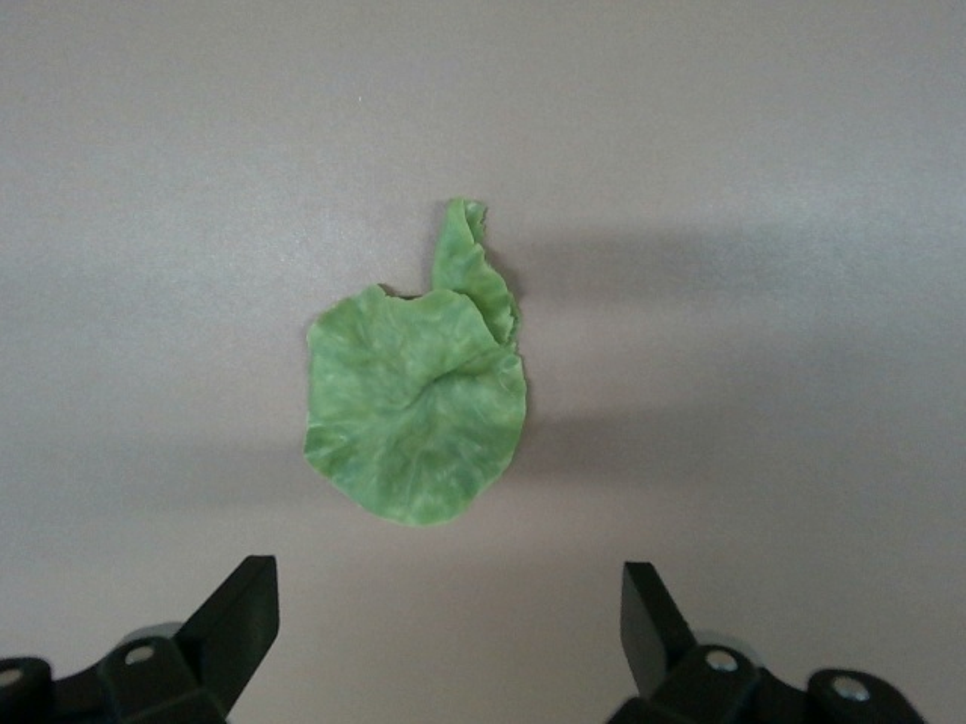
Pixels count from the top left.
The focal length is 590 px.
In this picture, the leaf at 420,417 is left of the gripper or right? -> left
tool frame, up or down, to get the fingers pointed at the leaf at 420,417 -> up
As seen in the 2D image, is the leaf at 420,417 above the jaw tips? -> yes
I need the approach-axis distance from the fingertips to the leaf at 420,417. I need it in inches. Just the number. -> 4.5
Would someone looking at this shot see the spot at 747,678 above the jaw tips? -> no
